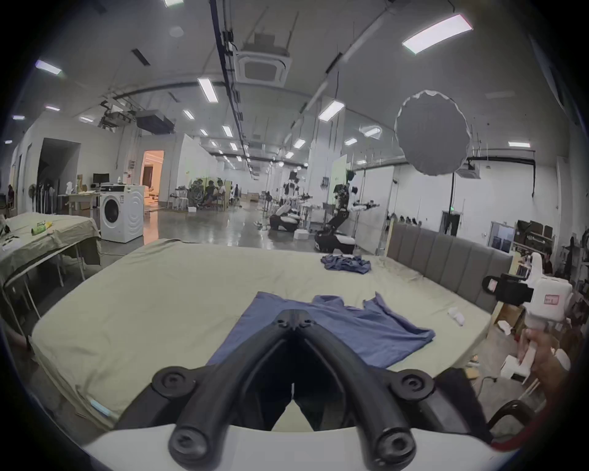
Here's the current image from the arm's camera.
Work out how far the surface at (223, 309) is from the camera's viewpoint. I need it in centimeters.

Depth: 50.2 cm.

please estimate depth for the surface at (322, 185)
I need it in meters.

Roughly 6.425 m.

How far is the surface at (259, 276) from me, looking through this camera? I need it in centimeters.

Its depth is about 80.1 cm.

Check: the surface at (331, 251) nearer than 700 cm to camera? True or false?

True.

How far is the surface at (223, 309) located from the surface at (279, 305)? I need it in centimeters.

Roughly 19.3 cm.

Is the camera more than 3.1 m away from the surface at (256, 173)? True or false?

True.

